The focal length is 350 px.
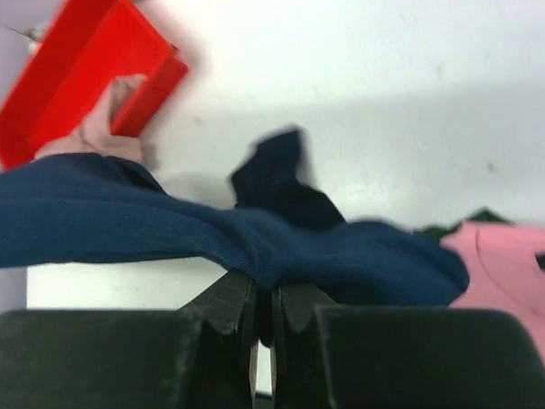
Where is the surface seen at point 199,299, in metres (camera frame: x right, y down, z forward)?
(-0.017, 0.023, 0.085)

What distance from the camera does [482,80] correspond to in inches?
17.04

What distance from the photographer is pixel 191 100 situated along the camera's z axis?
2.046ft

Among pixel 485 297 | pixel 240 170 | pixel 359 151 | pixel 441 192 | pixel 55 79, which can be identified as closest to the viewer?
pixel 485 297

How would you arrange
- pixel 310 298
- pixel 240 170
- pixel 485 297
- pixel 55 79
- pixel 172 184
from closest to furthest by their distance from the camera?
pixel 310 298
pixel 485 297
pixel 240 170
pixel 172 184
pixel 55 79

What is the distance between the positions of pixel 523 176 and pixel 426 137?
0.390ft

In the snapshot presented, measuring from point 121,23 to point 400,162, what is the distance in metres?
0.608

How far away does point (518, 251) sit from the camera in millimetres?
378

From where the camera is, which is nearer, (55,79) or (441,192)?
(441,192)

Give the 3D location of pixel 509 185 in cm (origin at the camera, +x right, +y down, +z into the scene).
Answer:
(28.0, -2.2, 41.4)

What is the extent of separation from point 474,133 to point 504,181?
2.65 inches

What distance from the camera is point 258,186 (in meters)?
0.517

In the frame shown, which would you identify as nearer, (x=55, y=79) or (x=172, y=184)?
(x=172, y=184)

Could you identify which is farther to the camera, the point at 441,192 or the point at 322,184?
the point at 322,184

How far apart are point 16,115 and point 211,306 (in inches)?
35.20

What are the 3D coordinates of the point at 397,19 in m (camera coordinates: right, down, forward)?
(0.171, -0.253, 0.481)

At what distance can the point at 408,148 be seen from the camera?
466mm

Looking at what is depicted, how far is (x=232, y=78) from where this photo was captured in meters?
0.589

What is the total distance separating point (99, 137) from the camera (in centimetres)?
59.2

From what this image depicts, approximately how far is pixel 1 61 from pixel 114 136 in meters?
0.481

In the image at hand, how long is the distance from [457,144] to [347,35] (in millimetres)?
221

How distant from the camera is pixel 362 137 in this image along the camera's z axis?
49.2 cm

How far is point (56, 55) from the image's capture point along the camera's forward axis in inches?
28.31
